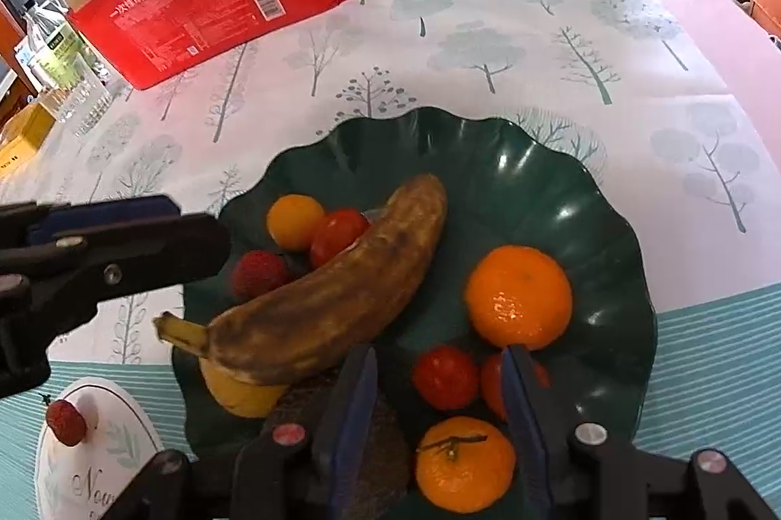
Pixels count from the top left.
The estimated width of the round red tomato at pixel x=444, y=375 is three centimetres.
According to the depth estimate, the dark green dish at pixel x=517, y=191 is twenty-one centimetres from the camera.
